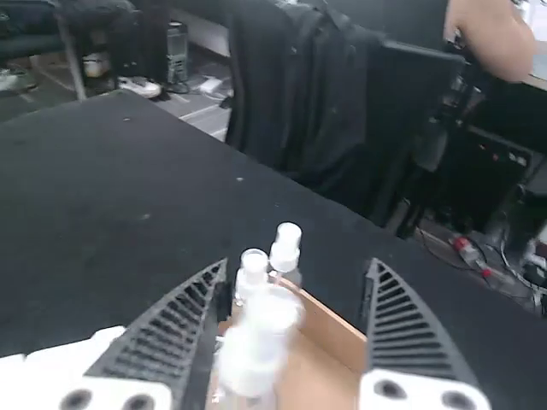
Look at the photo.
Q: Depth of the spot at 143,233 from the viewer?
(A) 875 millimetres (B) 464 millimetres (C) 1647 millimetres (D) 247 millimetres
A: B
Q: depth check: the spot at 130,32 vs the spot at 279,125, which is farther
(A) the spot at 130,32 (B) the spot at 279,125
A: A
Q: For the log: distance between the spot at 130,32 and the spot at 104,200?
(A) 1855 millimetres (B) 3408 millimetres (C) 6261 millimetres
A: A
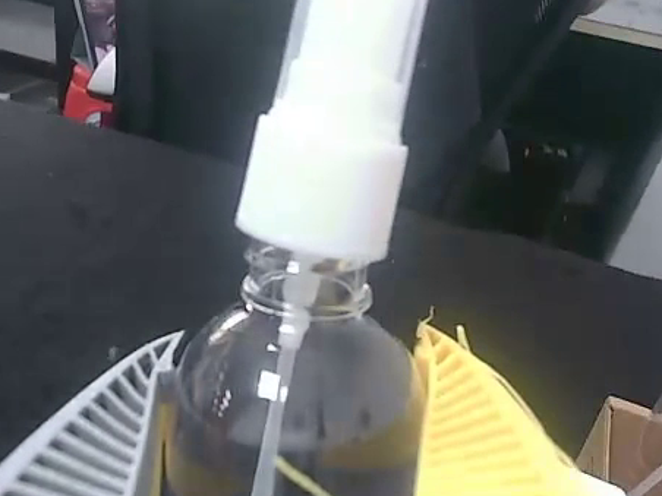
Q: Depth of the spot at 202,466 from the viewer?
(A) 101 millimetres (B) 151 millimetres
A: A
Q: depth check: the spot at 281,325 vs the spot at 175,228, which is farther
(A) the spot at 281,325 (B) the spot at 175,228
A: B
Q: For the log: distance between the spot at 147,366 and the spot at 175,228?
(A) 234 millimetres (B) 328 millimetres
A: B
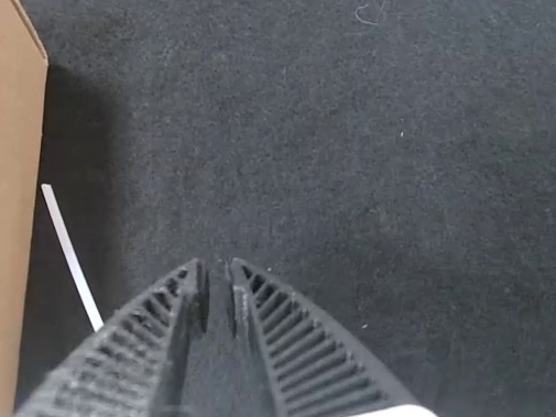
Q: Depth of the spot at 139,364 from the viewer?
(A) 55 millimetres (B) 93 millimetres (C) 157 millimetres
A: B
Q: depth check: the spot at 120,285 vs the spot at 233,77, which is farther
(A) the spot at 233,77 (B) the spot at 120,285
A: A
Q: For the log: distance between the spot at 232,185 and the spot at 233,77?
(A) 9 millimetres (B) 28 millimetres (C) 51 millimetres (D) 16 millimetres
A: C
